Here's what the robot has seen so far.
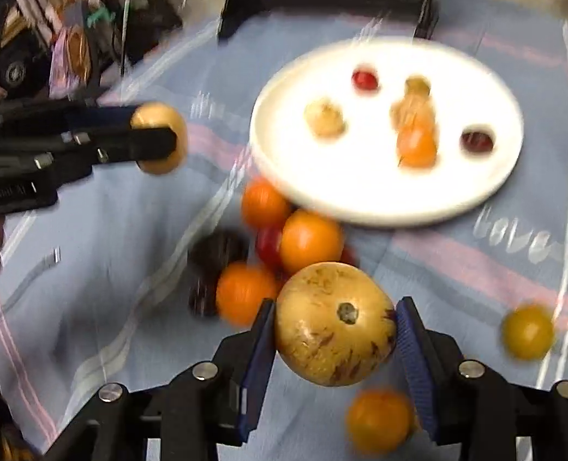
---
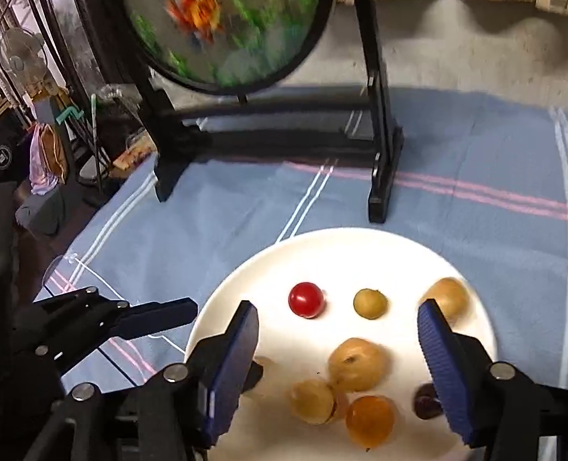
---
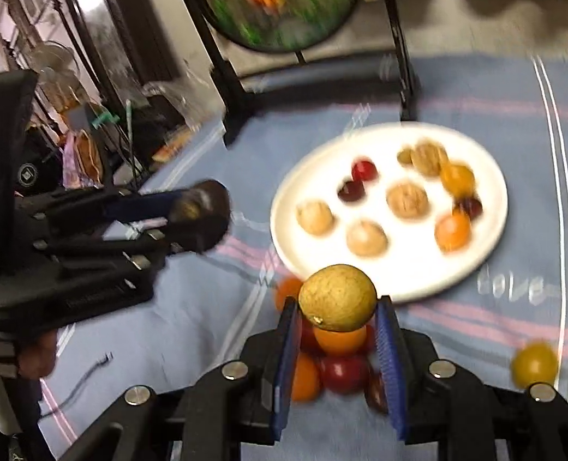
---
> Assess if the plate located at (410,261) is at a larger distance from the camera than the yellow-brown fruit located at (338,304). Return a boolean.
True
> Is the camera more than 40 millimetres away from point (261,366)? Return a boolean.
True
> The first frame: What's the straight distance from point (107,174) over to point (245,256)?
About 248 millimetres.
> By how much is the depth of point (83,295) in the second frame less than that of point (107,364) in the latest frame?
196 millimetres.
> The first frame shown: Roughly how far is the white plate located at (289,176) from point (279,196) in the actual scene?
About 28 millimetres.
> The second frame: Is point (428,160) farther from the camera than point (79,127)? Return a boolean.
False
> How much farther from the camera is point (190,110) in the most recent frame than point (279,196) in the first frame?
975 millimetres.
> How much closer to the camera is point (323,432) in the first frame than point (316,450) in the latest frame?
42 millimetres.
